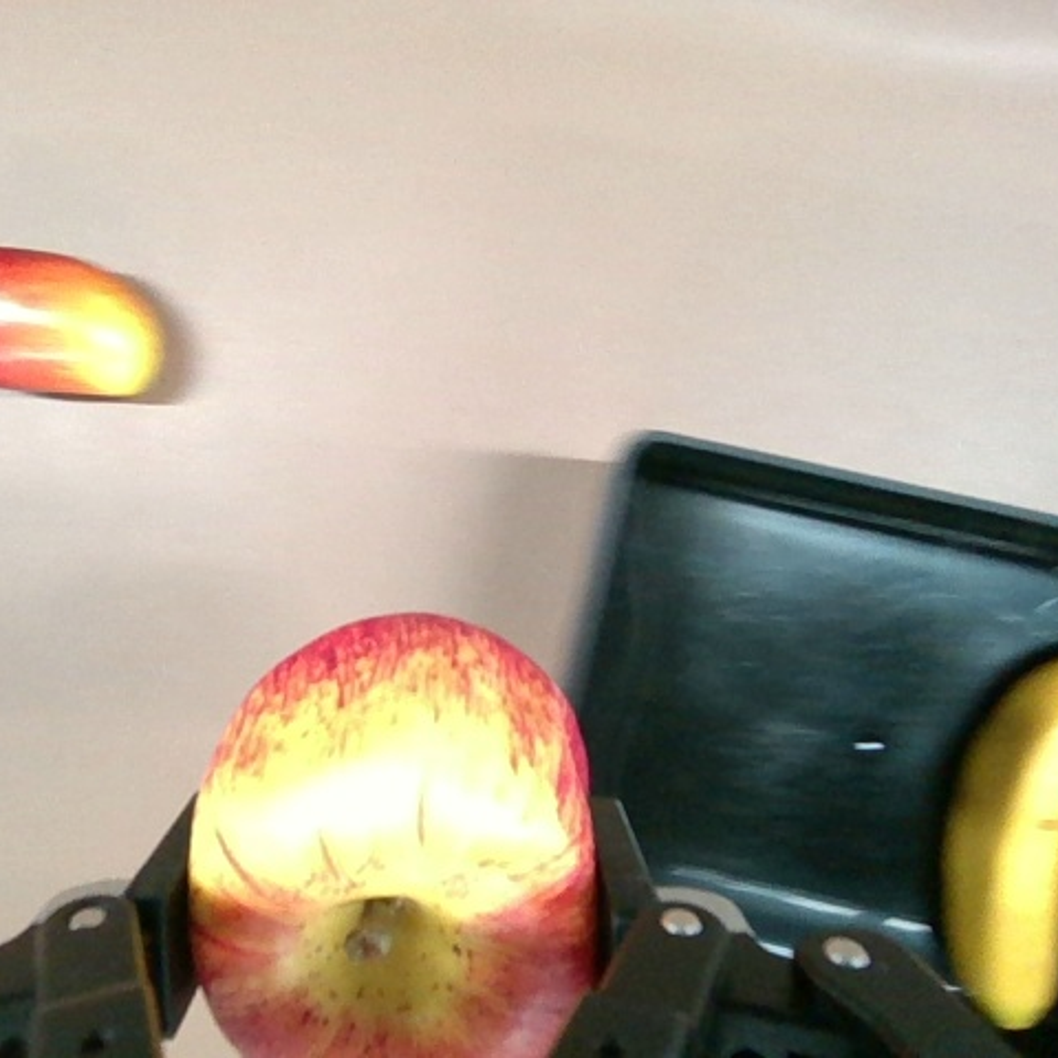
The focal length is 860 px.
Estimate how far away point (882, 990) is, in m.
0.097
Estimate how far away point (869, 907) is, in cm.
41.4
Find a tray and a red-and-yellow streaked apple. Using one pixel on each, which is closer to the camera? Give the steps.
Tray: pixel (783, 660), depth ≈ 40.8 cm
Red-and-yellow streaked apple: pixel (391, 816), depth ≈ 11.9 cm
Compare the depths: 11.9 < 40.8
Closer: red-and-yellow streaked apple
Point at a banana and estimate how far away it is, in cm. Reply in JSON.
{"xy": [1050, 849], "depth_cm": 36.8}
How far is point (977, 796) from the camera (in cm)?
38.8
